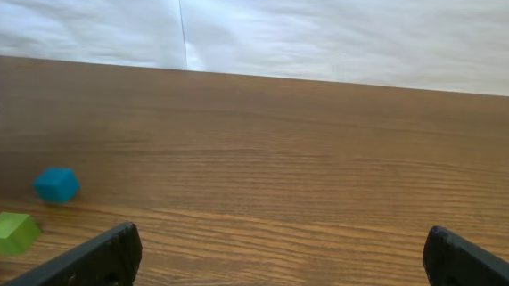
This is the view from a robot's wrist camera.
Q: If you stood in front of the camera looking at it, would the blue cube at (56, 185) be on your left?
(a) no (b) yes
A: (a)
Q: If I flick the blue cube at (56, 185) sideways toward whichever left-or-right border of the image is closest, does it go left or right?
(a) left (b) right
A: (a)
